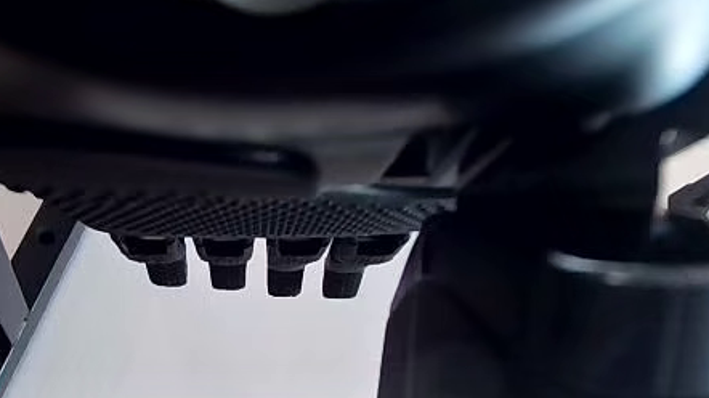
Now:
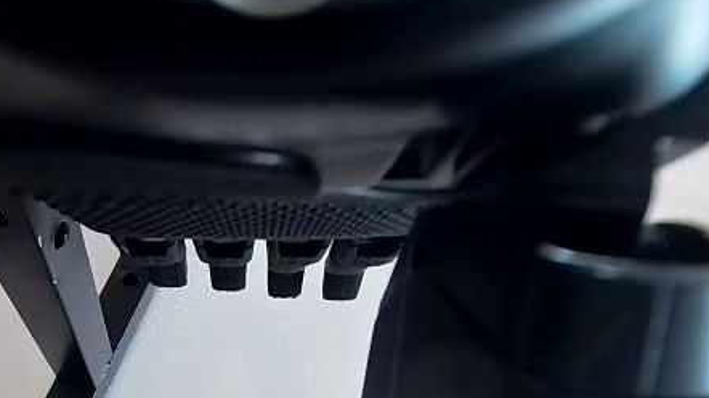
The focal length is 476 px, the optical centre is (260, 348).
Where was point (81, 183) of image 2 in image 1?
on the gripper
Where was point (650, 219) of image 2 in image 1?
on the gripper
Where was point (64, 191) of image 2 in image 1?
on the gripper
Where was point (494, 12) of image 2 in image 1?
on the gripper
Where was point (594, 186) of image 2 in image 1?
on the gripper
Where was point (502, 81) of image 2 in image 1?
on the gripper
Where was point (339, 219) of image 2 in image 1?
on the gripper
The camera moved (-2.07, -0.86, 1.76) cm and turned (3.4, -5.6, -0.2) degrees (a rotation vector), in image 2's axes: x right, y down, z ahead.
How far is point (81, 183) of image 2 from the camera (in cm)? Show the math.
In image 1: it moves with the camera, so can't triangulate
Depth by eye ≈ 6.3 cm
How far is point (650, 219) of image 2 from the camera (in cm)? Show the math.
In image 1: it moves with the camera, so can't triangulate
Depth by eye ≈ 4.9 cm
